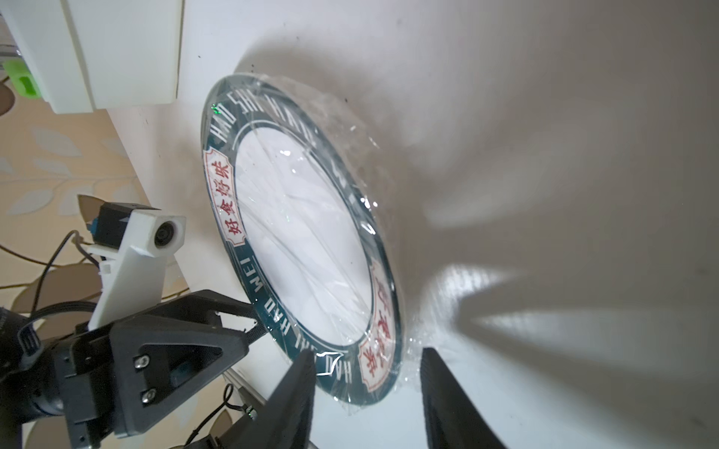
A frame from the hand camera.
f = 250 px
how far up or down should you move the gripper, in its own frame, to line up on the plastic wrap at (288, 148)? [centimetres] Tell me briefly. Go 6.4 cm up.
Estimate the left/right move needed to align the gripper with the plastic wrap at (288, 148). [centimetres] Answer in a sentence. Laterally, the plastic wrap at (288, 148) lies away from the gripper tips by 3.6 cm to the left.
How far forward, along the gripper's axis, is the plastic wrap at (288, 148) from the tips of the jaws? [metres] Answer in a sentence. The fingertips would draw even with the plastic wrap at (288, 148) after a forward move of 0.057 m.
